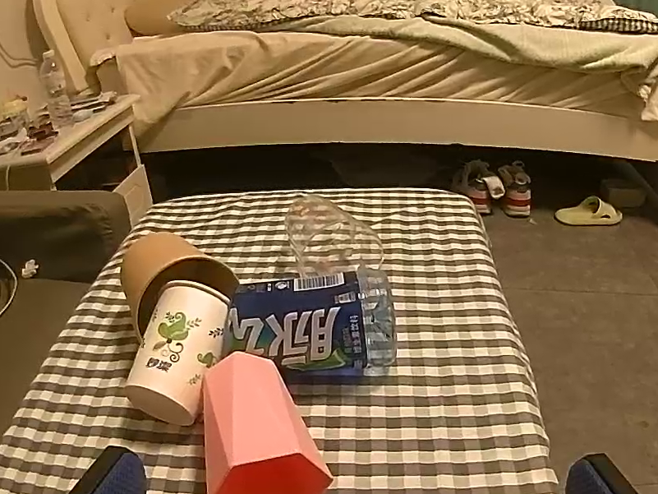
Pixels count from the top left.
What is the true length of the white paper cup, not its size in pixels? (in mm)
Roughly 95 millimetres at its longest.
